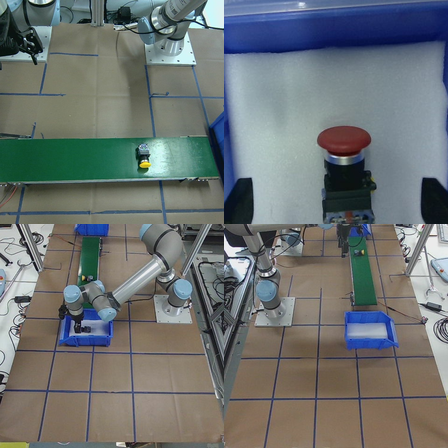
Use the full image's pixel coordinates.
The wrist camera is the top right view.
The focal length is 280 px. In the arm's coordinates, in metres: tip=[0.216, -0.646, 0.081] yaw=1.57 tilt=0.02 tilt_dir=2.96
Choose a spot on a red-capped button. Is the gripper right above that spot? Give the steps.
Red-capped button: at (344, 169)
Spot straight below the gripper: (336, 163)
Gap right in the image ≈ 0.006 m
Gap up in the image ≈ -0.005 m
Image right, in the arm's axes = (cos(yaw), sin(yaw)) = (cos(1.57), sin(1.57)) = (0.001, 1.000)
Image up, in the arm's axes = (-sin(yaw), cos(yaw)) = (-1.000, 0.001)
Move = gap right · image right + gap up · image up = 0.006 · (0.001, 1.000) + (-0.005) · (-1.000, 0.001) = (0.005, 0.006) m
Goal = tip + move = (0.216, -0.646) + (0.005, 0.006) = (0.221, -0.640) m
Length of the move = √(0.005² + 0.006²) = 0.008 m
Lined up (within 0.02 m)? 0.008 < 0.02, so yes
